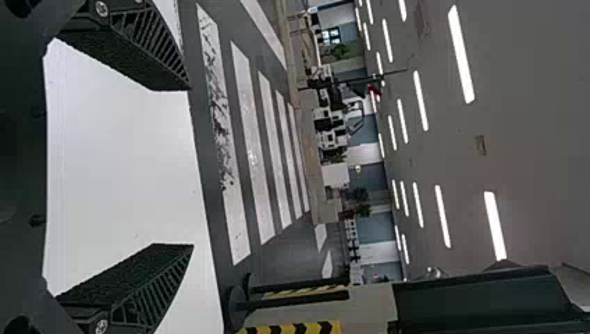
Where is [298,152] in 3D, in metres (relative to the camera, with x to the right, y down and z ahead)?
(-0.027, -0.275, 6.249)

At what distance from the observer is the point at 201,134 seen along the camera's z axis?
7.539ft

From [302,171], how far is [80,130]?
19.637ft

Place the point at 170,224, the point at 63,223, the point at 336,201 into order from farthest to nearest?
the point at 336,201, the point at 170,224, the point at 63,223

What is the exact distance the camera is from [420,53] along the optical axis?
18.739 feet

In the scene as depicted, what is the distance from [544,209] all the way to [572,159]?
636 mm

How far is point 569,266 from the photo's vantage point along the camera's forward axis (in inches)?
98.29

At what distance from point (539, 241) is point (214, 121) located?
323.1 cm

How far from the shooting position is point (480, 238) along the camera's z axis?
14.142ft

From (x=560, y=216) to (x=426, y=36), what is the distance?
3.844m

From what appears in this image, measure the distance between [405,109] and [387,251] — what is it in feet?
26.242

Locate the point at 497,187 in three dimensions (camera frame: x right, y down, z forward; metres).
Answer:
(2.329, 0.253, 3.535)

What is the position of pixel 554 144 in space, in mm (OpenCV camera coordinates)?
(2070, -177, 2434)

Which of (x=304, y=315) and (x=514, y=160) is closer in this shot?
(x=304, y=315)

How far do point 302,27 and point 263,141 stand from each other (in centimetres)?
461.9

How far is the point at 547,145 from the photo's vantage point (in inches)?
99.45

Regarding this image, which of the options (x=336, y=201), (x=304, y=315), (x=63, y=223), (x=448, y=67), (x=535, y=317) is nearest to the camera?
(x=63, y=223)

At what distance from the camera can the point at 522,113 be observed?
9.158 ft

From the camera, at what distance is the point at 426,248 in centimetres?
808.5

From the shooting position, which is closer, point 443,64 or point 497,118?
point 497,118

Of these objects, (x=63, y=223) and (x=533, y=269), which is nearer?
(x=63, y=223)

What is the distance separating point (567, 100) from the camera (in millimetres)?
2231

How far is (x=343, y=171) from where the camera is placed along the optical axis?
29.573 ft
